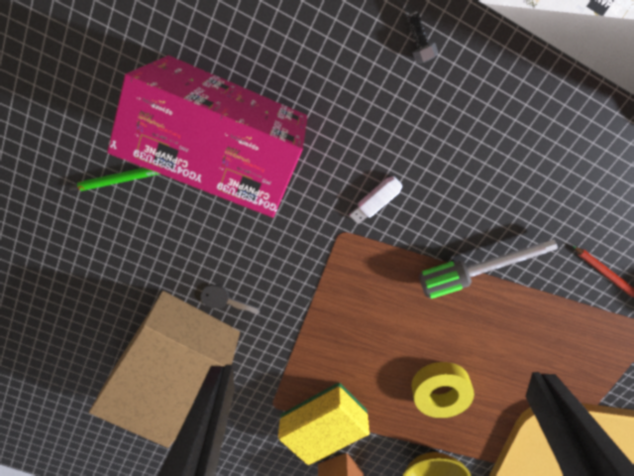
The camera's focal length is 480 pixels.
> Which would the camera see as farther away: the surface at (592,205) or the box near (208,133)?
the surface at (592,205)
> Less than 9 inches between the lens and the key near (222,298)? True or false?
false
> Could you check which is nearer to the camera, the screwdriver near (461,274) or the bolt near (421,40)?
the bolt
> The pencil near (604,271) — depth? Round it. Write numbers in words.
eighteen inches
